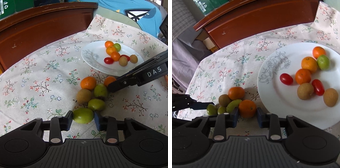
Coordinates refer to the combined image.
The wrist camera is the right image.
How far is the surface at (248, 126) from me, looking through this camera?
16.0 cm
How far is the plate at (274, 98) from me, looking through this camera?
16.4 cm
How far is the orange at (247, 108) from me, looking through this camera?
13.7 cm
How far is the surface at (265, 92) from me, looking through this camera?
17.4 cm
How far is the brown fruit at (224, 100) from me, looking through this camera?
18.7 cm
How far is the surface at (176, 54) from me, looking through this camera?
41.7 cm
